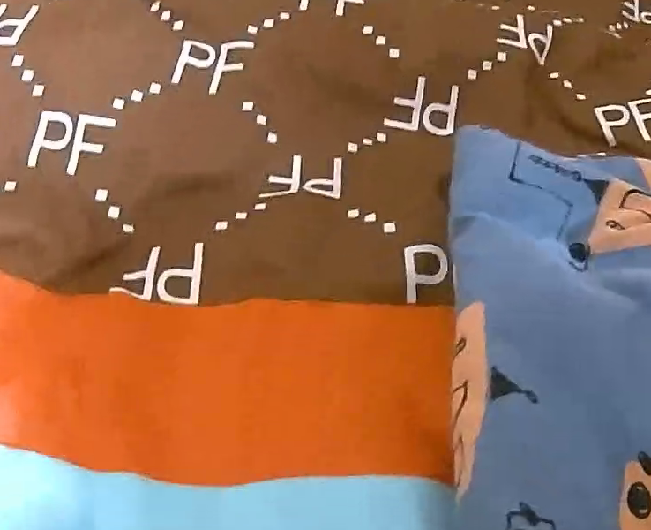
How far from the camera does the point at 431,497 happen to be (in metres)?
0.164

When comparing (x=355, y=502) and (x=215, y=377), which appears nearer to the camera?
(x=355, y=502)

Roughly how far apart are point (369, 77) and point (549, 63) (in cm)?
9.6

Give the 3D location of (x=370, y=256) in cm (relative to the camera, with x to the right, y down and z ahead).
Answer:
(1.6, -0.3, 23.4)

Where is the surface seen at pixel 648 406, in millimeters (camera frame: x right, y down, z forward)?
(80, 34, 146)

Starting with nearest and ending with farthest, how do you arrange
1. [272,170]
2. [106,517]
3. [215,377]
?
[106,517], [215,377], [272,170]

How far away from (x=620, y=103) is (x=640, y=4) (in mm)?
164

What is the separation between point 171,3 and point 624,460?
0.892 feet

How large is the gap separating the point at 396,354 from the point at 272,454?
0.052 m

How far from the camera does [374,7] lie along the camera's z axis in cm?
30.7

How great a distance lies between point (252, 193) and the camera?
0.261 m

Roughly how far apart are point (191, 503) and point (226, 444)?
2.2cm

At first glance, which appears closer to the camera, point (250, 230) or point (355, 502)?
point (355, 502)

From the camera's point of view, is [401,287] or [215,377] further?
[401,287]

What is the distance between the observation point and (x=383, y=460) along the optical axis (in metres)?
0.175

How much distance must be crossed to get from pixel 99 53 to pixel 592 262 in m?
0.216

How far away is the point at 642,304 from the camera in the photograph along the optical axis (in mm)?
168

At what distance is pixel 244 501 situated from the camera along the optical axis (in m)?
0.166

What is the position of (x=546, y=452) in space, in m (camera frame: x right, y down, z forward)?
(0.051, 0.043, 0.141)

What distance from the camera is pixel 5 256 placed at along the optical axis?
218 mm

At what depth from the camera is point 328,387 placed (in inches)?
7.71

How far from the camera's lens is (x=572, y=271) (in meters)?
0.184

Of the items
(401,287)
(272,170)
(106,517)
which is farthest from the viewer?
(272,170)
